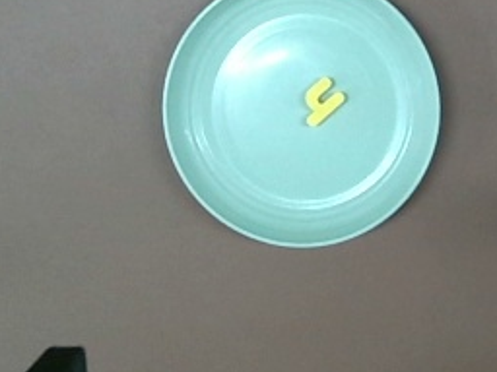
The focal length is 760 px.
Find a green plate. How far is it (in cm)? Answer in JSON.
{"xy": [239, 140], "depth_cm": 56.1}
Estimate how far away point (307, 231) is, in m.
0.55
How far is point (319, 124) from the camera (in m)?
0.56
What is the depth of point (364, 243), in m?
0.57
